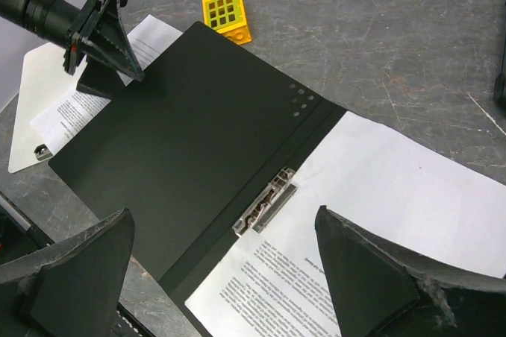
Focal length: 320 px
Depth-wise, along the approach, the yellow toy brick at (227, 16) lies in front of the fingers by 41.8 cm.
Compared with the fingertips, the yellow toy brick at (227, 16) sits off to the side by 0.2 cm to the right.
